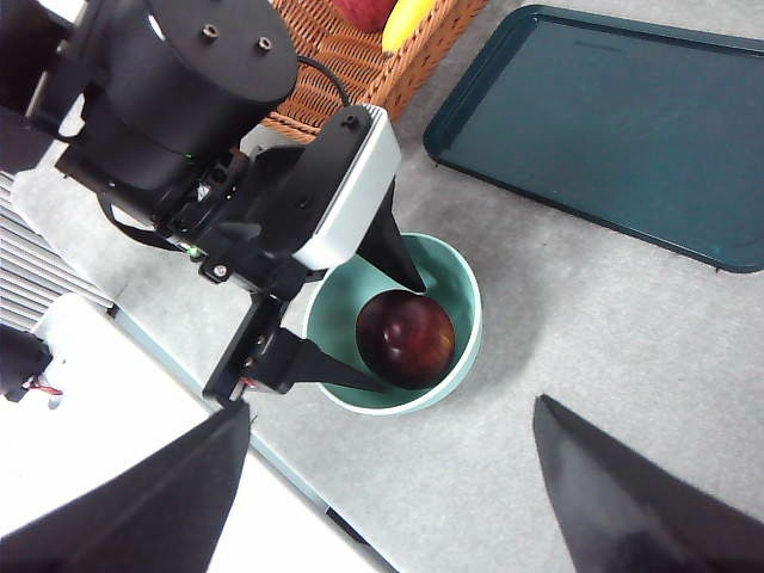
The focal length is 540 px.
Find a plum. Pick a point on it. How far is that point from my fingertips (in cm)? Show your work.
Where the fingertips would meet: at (395, 414), depth ~ 12.3 cm
Plum: at (406, 342), depth ~ 31.1 cm
Forward = object depth - fingertip depth = 31.1 - 12.3 = 18.8 cm
Right of the fingertips ~ 0.8 cm
Down from the fingertips ~ 0.3 cm
Straight-line distance = sqrt(forward**2 + right**2 + down**2) = sqrt(18.8**2 + 0.8**2 + 0.3**2) = 18.8 cm
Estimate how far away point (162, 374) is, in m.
0.460
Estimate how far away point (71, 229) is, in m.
0.603
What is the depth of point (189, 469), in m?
0.092
